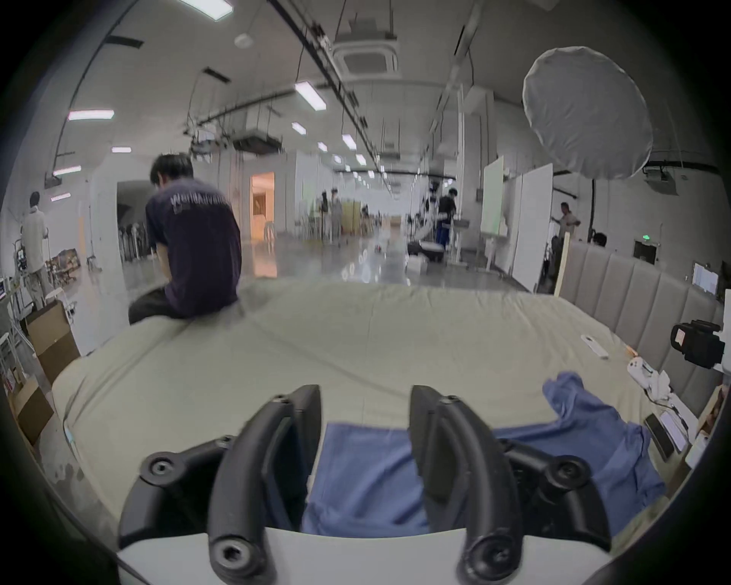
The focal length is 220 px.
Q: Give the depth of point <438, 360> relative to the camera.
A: 49.5cm, roughly.
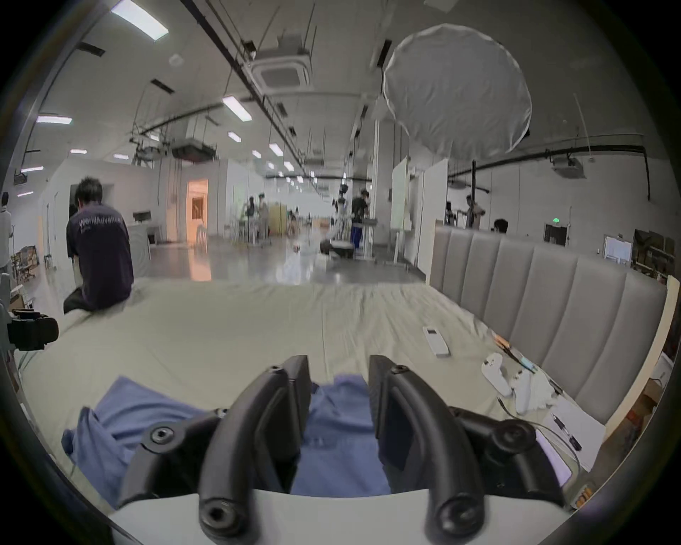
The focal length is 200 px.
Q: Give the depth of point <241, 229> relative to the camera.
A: 587.4cm, roughly.
